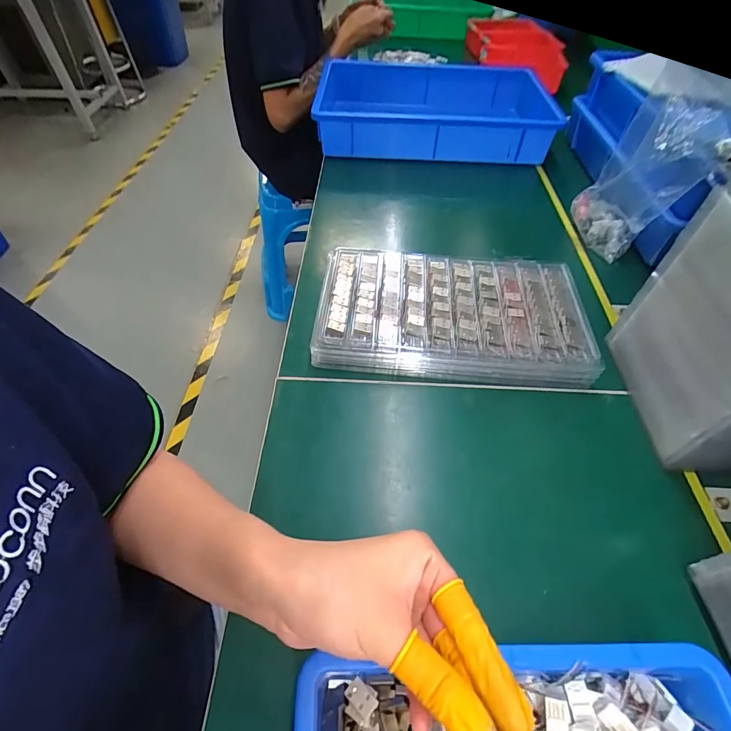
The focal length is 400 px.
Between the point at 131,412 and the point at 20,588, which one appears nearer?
the point at 20,588

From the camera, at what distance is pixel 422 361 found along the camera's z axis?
0.417 metres

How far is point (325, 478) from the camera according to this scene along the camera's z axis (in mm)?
359

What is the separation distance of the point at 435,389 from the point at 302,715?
28.6 centimetres

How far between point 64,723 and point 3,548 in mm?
89

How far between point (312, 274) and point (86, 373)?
0.401m

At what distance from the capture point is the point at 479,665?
17.6cm

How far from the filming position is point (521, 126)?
64.8 centimetres

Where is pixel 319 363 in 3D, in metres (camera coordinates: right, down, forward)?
(-0.049, -0.002, 0.431)

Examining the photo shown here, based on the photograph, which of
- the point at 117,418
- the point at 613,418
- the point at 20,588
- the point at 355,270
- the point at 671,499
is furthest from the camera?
the point at 355,270

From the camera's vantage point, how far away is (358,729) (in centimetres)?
23.0

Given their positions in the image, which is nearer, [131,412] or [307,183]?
[131,412]

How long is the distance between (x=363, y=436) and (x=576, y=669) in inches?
8.71

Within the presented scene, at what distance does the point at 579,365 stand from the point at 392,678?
0.319 meters

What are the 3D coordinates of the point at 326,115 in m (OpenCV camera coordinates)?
(-0.067, -0.424, 0.682)

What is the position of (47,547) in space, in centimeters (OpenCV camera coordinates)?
(-15.1, 8.7, 19.1)

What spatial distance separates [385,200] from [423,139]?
5.18 inches

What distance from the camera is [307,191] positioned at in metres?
1.178

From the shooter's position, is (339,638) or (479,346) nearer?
(339,638)

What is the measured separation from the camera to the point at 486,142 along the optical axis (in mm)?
689

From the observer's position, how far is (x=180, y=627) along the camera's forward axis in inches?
13.03

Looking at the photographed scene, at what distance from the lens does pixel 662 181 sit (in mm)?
484

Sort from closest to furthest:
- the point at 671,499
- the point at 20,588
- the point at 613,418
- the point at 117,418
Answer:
the point at 20,588, the point at 117,418, the point at 671,499, the point at 613,418
